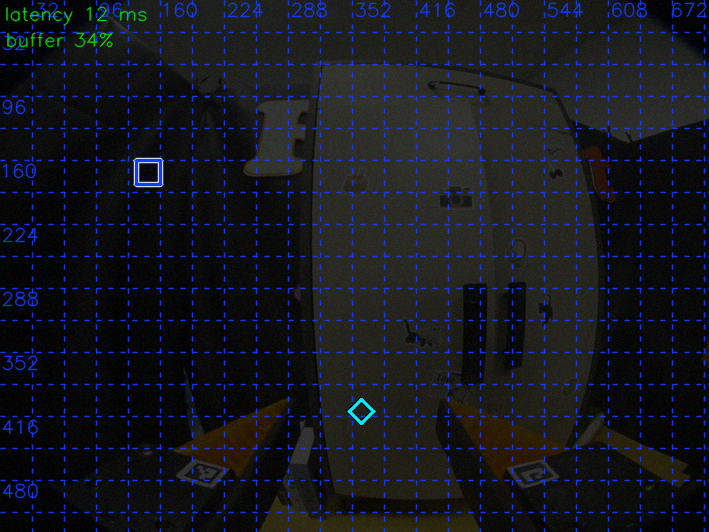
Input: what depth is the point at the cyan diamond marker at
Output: 372 millimeters.
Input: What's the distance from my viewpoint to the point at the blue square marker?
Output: 552 millimeters.
